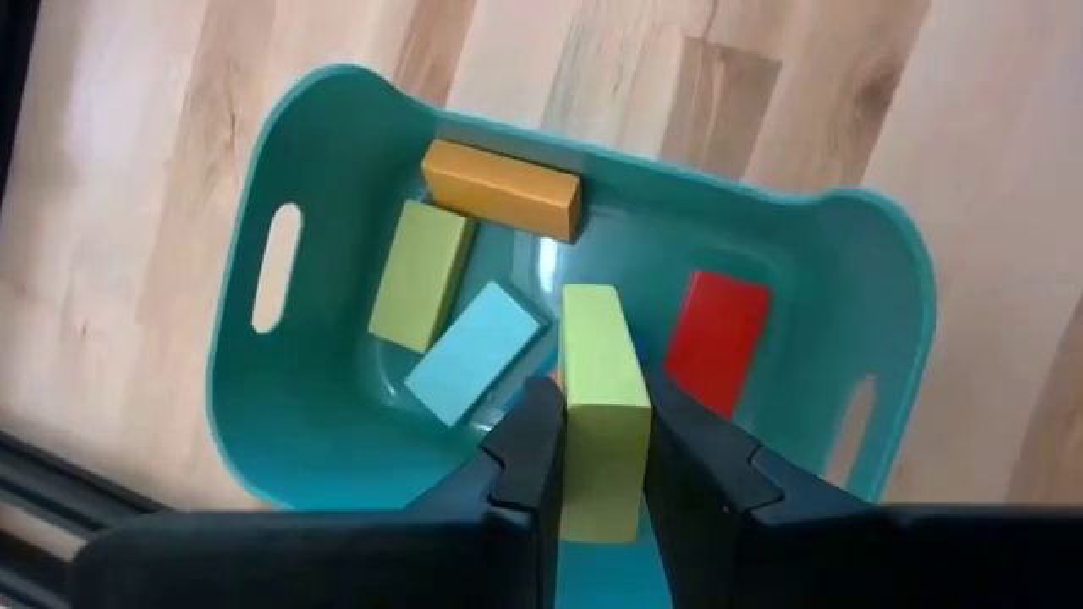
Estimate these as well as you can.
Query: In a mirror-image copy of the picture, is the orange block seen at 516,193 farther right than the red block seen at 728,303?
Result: yes
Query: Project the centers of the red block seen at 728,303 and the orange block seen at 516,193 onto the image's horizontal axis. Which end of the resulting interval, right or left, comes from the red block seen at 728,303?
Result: right
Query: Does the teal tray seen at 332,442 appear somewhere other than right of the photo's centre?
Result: yes
